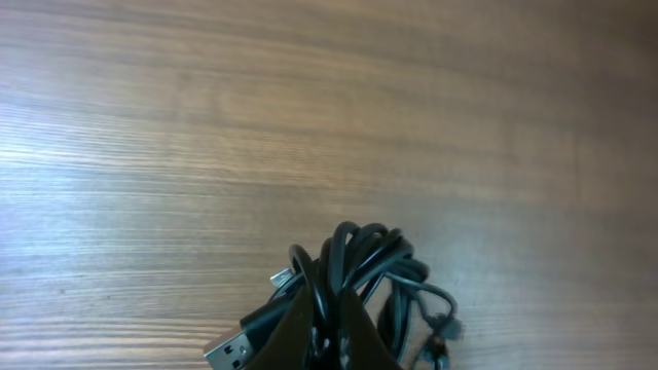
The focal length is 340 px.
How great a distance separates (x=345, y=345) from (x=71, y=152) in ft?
1.029

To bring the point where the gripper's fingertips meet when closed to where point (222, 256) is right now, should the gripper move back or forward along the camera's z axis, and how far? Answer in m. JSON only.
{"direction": "forward", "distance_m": 0.198}

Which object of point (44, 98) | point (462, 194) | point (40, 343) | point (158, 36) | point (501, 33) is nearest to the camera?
point (40, 343)

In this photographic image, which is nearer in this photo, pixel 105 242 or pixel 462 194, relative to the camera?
pixel 105 242

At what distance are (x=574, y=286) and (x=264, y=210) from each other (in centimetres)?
36.8

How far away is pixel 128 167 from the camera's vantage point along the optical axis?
0.287 m

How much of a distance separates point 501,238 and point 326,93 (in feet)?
0.828

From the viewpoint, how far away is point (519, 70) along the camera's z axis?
429 mm

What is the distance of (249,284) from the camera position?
29.5cm

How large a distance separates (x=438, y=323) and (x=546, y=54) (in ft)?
1.258

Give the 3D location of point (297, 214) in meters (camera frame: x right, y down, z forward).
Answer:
(-0.031, 0.027, 0.318)

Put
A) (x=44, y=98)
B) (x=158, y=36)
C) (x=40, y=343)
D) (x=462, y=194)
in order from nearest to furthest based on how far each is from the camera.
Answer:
1. (x=40, y=343)
2. (x=44, y=98)
3. (x=158, y=36)
4. (x=462, y=194)

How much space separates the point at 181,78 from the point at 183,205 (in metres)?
0.121

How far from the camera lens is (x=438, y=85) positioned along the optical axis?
39.0cm

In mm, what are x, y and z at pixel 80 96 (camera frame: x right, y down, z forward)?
(-217, -78, 288)

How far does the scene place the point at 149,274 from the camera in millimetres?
276

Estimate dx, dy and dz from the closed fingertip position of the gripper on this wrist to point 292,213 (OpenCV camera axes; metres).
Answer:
(-0.034, -0.008, 0.222)

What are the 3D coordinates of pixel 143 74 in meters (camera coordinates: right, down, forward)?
(-0.172, -0.103, 0.305)

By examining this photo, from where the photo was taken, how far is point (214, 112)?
0.316 meters

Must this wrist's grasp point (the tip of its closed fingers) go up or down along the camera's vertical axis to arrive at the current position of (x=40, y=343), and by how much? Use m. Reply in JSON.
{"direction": "down", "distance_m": 0.085}

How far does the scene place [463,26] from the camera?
418mm

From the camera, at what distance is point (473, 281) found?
354 millimetres

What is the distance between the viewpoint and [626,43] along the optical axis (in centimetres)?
49.5

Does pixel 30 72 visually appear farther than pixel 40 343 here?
Yes

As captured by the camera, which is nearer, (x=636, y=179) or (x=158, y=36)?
(x=158, y=36)

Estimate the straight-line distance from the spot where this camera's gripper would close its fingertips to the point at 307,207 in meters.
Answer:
0.228

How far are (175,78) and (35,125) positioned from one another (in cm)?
11.8
